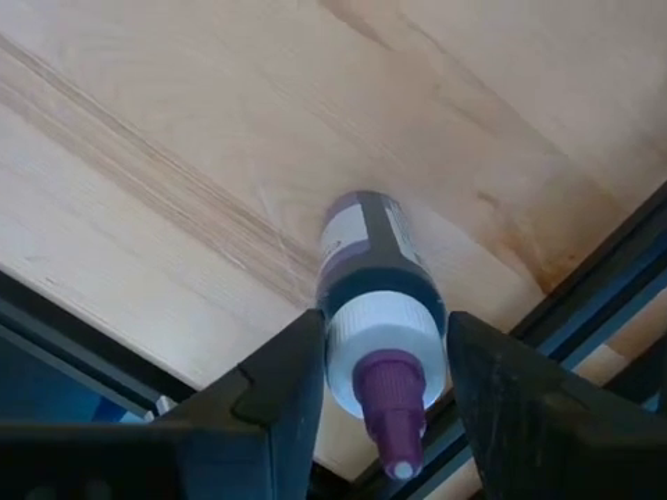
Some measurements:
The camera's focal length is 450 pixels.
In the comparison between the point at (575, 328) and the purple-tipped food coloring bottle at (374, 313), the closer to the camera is the purple-tipped food coloring bottle at (374, 313).
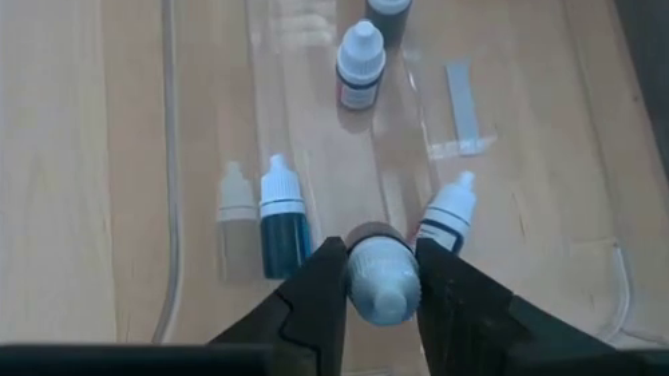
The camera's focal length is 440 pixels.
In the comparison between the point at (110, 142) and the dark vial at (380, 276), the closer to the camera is the dark vial at (380, 276).
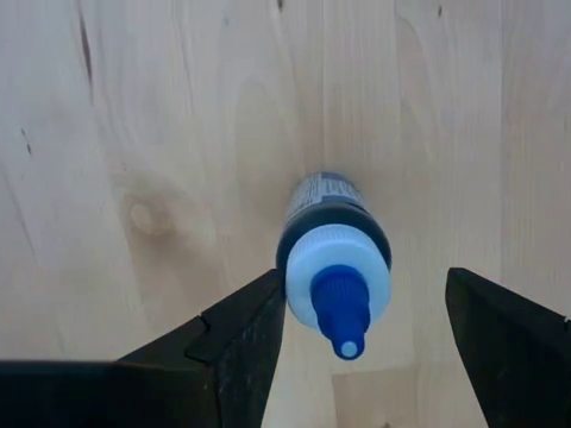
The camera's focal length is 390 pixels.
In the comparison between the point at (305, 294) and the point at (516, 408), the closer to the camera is the point at (516, 408).
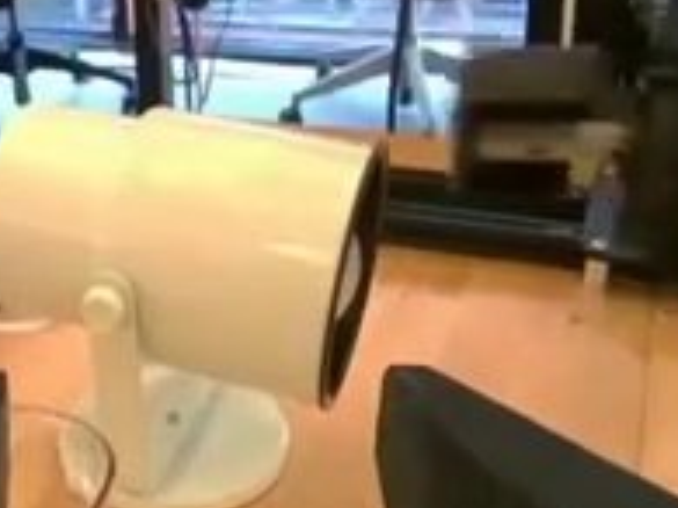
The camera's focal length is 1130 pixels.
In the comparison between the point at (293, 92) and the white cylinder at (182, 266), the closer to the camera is the white cylinder at (182, 266).
